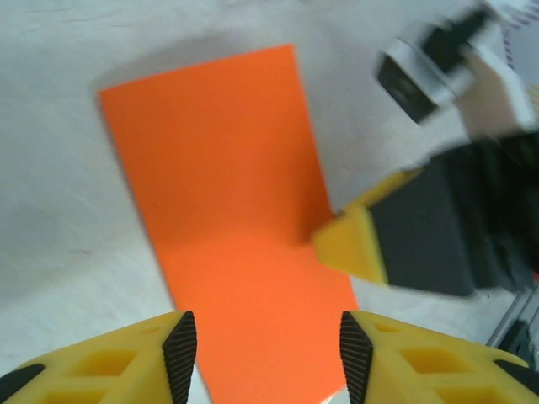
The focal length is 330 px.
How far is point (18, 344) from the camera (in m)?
0.124
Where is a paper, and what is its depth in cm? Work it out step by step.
Pixel: (228, 184)
Edge pixels: (157, 259), (331, 216)
Size in pixels = sqrt((331 - 157)^2 + (259 - 216)^2) = 179 px
Real size ≈ 9.8 cm
Depth = focal length * real size / size in pixels = 330 * 9.8 / 179 = 18.1 cm
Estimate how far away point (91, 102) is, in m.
0.144
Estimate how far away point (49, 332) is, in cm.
12.9
